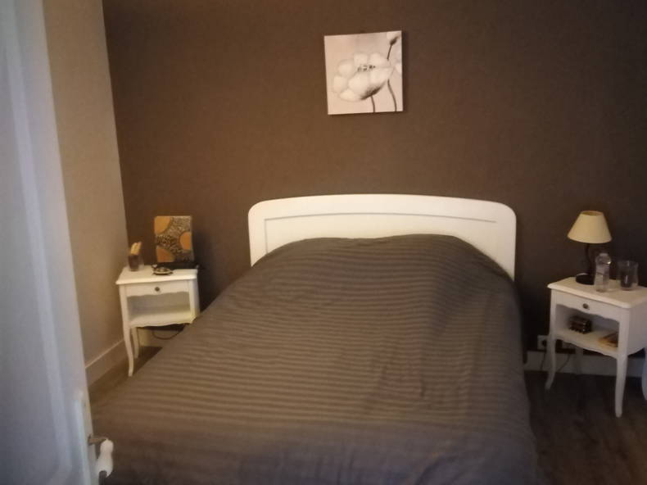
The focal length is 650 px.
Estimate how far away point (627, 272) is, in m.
3.108
